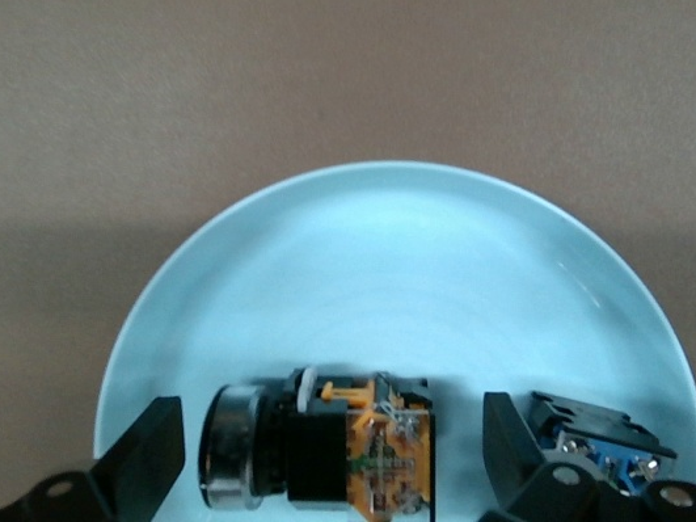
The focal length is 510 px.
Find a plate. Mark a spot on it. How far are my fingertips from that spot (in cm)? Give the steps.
Where the fingertips would meet: pixel (336, 405), depth ≈ 16.4 cm
Plate: pixel (441, 273), depth ≈ 16.3 cm
Forward = object depth − fingertip depth = 16.3 − 16.4 = -0.1 cm
Right of the fingertips ≈ 3.4 cm
Down from the fingertips ≈ -4.3 cm
Distance = √(forward² + right² + down²) = √((-0.1)² + 3.4² + (-4.3)²) = 5.5 cm
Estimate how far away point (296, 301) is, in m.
0.17
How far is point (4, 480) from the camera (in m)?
0.18
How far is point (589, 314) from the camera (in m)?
0.16
